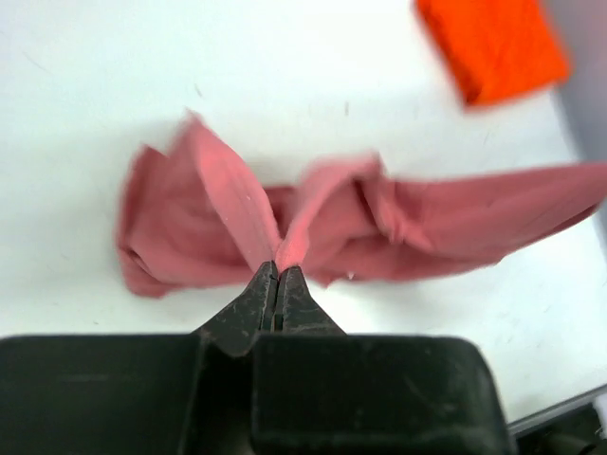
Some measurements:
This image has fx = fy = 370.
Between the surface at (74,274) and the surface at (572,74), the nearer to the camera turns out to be the surface at (74,274).
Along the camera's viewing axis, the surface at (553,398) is fifty-four centimetres out.
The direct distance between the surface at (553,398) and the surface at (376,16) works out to sixty-five centimetres.
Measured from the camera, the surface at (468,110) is sixty centimetres away.
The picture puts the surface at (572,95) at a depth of sixty-five centimetres.
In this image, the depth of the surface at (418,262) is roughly forty-three centimetres.
